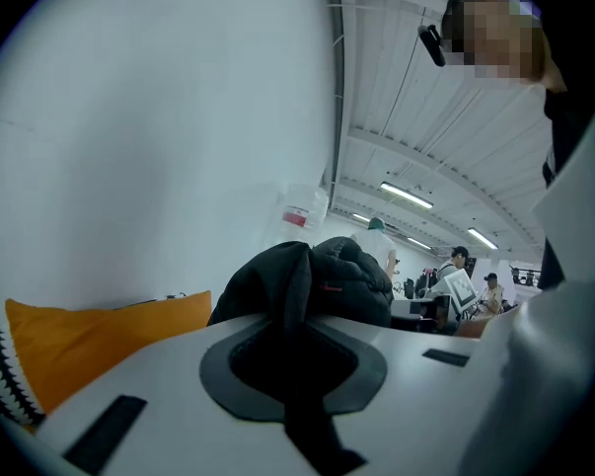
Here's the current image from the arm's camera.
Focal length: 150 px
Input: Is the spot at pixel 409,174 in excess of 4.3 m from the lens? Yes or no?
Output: no
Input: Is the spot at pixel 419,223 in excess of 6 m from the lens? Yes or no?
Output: no
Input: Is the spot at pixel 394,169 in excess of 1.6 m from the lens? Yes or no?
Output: yes
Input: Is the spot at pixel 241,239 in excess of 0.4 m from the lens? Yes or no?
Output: yes
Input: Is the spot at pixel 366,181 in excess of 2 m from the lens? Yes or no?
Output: yes
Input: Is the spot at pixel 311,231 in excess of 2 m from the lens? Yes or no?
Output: no
